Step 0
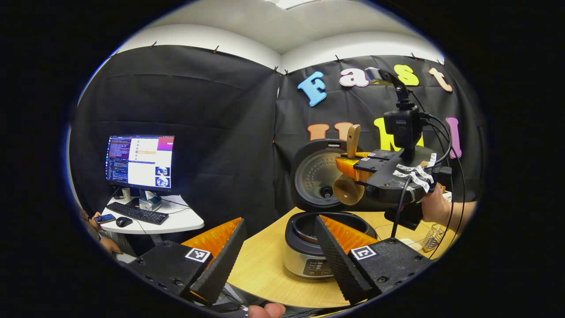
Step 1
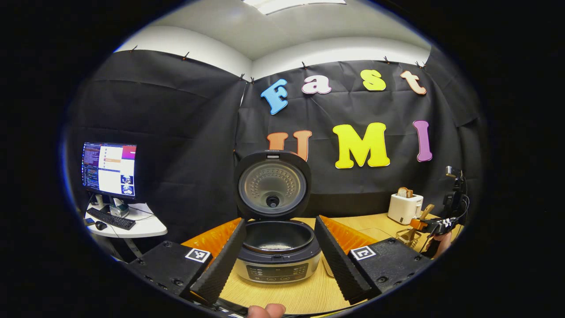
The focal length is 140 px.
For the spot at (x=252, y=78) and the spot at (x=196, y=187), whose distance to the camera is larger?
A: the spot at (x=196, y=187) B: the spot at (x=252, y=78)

B: the spot at (x=252, y=78)

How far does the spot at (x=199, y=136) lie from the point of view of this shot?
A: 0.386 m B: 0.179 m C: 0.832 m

C: 0.832 m

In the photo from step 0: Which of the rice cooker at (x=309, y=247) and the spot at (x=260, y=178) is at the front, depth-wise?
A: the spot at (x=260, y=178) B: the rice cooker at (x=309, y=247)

B: the rice cooker at (x=309, y=247)

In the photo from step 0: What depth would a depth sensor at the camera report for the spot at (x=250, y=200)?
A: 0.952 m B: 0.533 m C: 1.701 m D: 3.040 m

A: 0.952 m

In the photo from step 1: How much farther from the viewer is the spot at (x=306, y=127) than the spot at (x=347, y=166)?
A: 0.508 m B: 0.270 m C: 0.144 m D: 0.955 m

C: 0.144 m

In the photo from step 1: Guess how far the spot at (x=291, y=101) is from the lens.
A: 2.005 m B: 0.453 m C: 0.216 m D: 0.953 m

D: 0.953 m

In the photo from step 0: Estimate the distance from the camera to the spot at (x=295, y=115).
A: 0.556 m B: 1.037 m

B: 1.037 m

